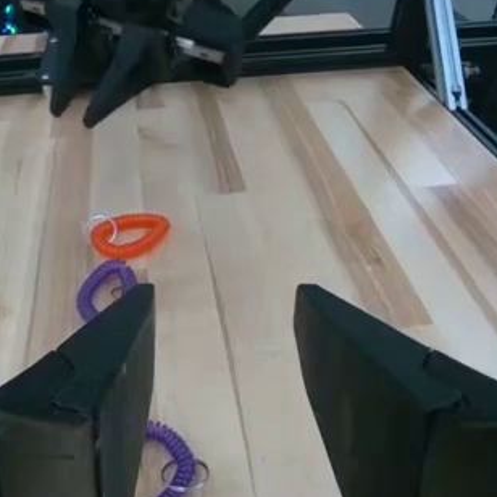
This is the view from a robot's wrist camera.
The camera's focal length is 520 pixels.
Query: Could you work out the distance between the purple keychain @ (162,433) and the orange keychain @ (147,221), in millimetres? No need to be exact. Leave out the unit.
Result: 174
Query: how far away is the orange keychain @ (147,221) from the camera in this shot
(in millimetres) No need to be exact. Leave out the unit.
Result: 411
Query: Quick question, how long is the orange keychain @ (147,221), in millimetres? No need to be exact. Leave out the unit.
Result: 58
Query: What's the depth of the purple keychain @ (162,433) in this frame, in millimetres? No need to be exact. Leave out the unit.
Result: 279
